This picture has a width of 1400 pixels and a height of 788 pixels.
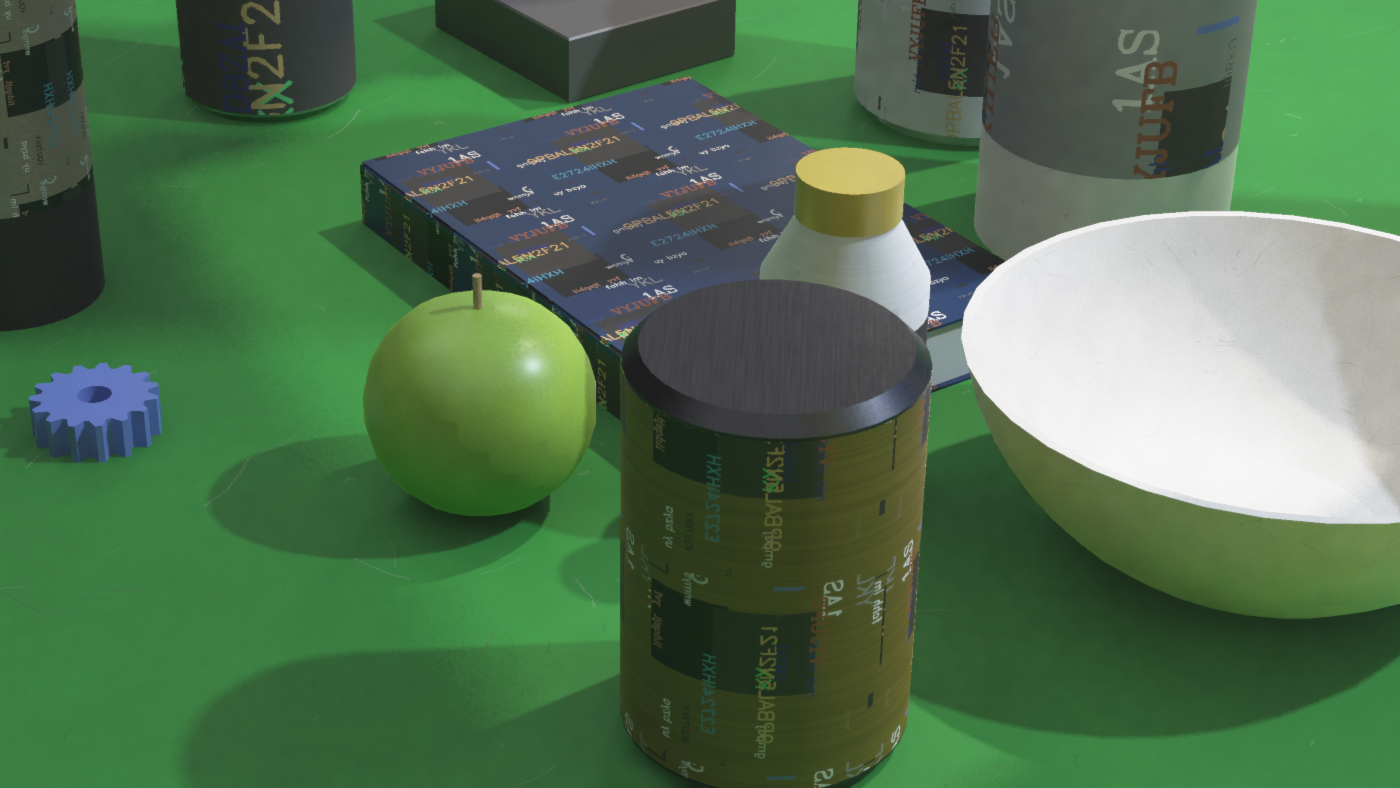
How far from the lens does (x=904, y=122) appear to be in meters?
0.99

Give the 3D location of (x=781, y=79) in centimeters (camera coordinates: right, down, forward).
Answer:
(3.2, -12.4, 104.0)

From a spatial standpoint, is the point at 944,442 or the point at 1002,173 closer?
the point at 944,442

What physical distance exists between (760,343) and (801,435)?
1.47 inches

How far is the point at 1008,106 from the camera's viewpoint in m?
0.88

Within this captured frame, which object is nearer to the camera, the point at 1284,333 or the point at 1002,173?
the point at 1284,333

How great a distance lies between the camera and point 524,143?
0.93 metres

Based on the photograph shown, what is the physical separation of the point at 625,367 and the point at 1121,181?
0.30 metres

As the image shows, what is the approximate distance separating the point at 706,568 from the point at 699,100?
37.5 centimetres

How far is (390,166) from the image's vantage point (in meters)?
0.91

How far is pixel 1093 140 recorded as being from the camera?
868mm

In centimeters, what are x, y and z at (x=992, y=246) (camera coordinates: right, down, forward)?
(10.1, -5.1, 91.3)

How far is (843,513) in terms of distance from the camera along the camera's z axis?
610 millimetres

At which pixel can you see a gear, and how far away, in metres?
(95, 412), 0.784 metres

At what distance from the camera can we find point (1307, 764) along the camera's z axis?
66.8cm

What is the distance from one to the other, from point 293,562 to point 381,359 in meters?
0.06

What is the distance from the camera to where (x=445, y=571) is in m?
0.74
